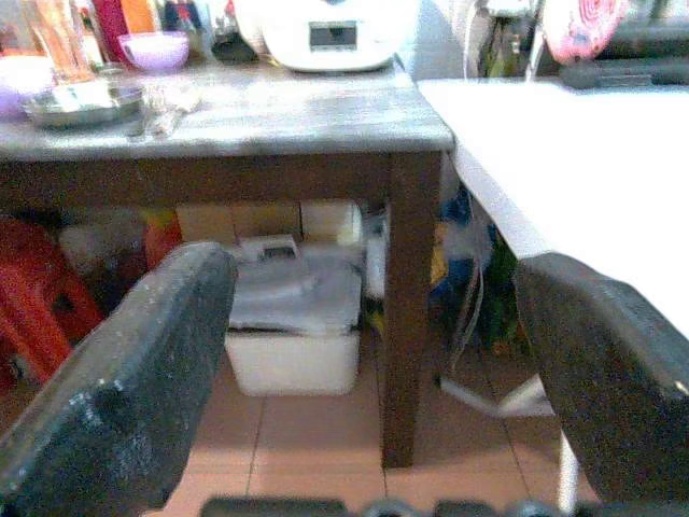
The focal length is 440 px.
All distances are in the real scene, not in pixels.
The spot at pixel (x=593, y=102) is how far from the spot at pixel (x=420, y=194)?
Roughly 30.9 cm.

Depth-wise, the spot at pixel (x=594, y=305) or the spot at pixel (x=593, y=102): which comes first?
That's the spot at pixel (x=594, y=305).

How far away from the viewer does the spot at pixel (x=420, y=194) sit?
That's 55.9 cm.

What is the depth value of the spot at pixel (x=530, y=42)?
The depth is 78.4 cm.

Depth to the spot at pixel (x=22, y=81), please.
Looks like 59.7 cm.

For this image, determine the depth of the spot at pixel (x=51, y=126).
Looks like 56.4 cm.

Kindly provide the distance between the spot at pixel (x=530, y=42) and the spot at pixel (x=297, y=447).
93.6 cm

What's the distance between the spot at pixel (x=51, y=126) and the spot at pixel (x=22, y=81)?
Straight line: 9.9 cm.

